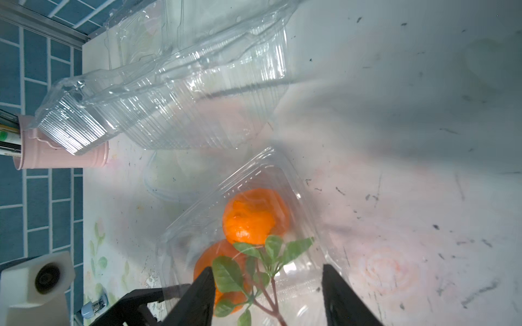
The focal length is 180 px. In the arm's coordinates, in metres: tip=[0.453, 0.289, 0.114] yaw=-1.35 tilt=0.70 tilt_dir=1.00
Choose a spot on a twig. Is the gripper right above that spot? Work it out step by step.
Twig: pixel (274, 291)
Where the gripper would land: (316, 225)
Error right in the picture ≈ -0.042 m
Error up in the picture ≈ -0.069 m
Picture right, in the arm's axes = (cos(yaw), sin(yaw)) = (cos(-1.35), sin(-1.35)) = (0.219, -0.976)
Picture up, in the arm's axes = (-sin(yaw), cos(yaw)) = (0.976, 0.219)
Move = error right × picture right + error up × picture up = -0.042 × (0.219, -0.976) + (-0.069) × (0.976, 0.219) = (-0.077, 0.026) m
New position = tip + move = (0.453, 0.289) + (-0.077, 0.026) = (0.376, 0.315) m
Distance to move = √((-0.077)² + 0.026²) = 0.081 m
Lined up (within 0.02 m)? 0.081 ≥ 0.02, so no
